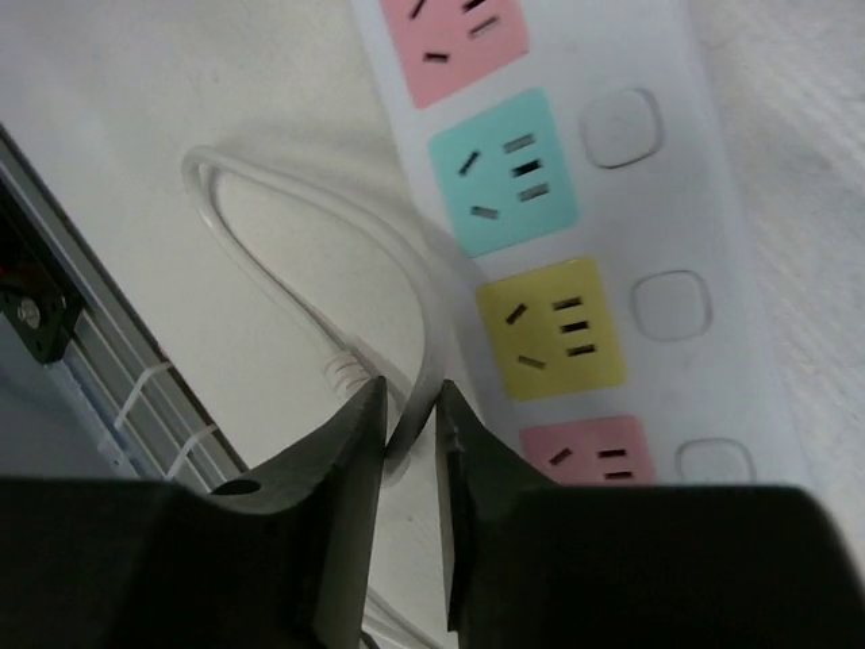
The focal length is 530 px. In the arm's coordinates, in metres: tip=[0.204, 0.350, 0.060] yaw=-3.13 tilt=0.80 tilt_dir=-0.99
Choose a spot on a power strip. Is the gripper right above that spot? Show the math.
Power strip: at (557, 129)
Where the gripper would land: (466, 360)
Gap right in the image ≈ 0.035 m
Gap up in the image ≈ 0.069 m
Image right, in the arm's axes = (cos(yaw), sin(yaw)) = (cos(-3.13), sin(-3.13)) = (-1.000, -0.012)
Image up, in the arm's axes = (-sin(yaw), cos(yaw)) = (0.012, -1.000)
Move = gap right × image right + gap up × image up = 0.035 × (-1.000, -0.012) + 0.069 × (0.012, -1.000) = (-0.034, -0.069) m
Goal = tip + move = (0.204, 0.350) + (-0.034, -0.069) = (0.170, 0.281) m
Length of the move = √((-0.034)² + (-0.069)²) = 0.077 m
Lined up (within 0.02 m)? 0.077 ≥ 0.02, so no
